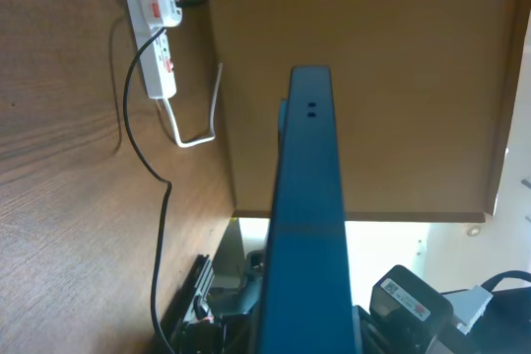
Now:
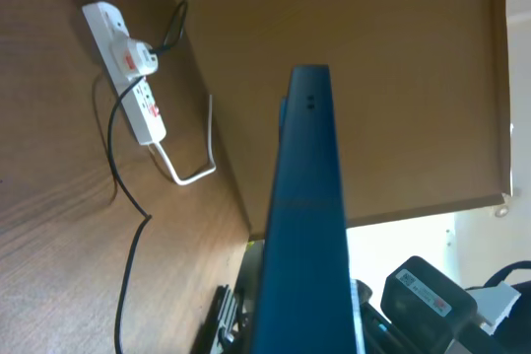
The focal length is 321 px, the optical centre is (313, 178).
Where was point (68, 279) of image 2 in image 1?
[63, 219]
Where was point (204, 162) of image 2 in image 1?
[205, 128]
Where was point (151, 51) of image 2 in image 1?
[177, 4]
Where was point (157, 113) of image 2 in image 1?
[170, 69]
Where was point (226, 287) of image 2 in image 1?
[206, 257]
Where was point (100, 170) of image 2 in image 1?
[109, 114]
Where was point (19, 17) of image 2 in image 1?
out of view
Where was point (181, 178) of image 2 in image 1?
[182, 141]
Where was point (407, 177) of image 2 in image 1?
[399, 181]
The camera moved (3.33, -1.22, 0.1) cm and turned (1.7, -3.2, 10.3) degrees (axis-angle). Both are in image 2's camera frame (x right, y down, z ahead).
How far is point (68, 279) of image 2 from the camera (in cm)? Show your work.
In image 1: (63, 219)
Lens distortion: small
With the camera's turn undone = (63, 219) rotated by (-1.7, 3.2, -10.3) degrees = (101, 268)
Disparity in x = 101 - 68 = 33 px
Pixels from centre = 101 - 313 = -212 px
Depth = (focal length * move right - pixels from centre * move ahead) / disparity = (321 * 3.33 - (-212) * 0.1) / 33 = (1068.93 - (-21.2)) / 33 = 1090.13 / 33 = 33.0 cm
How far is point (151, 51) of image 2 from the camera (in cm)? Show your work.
In image 1: (177, 4)
Lens distortion: small
With the camera's turn undone = (177, 4) rotated by (-1.7, 3.2, -10.3) degrees = (173, 44)
Disparity in x = 173 - 151 = 22 px
Pixels from centre = 173 - 313 = -140 px
Depth = (focal length * move right - pixels from centre * move ahead) / disparity = (321 * 3.33 - (-140) * 0.1) / 22 = (1068.93 - (-14)) / 22 = 1082.93 / 22 = 49.2 cm
